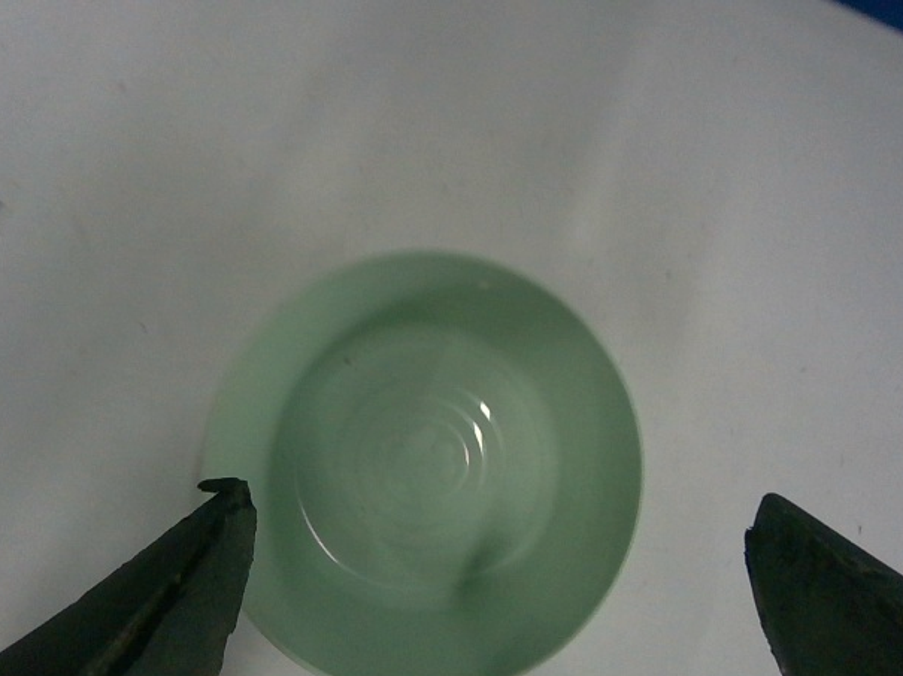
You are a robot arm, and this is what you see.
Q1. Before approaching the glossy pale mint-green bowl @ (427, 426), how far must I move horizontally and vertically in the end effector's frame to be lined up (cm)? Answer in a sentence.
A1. The alignment correction needed for the glossy pale mint-green bowl @ (427, 426) in the tool frame is 1.8 centimetres to the left and 4.6 centimetres down.

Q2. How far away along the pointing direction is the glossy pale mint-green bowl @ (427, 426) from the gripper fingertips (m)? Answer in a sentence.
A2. For the fingertips to be even with the glossy pale mint-green bowl @ (427, 426), the arm must advance 0.087 metres.

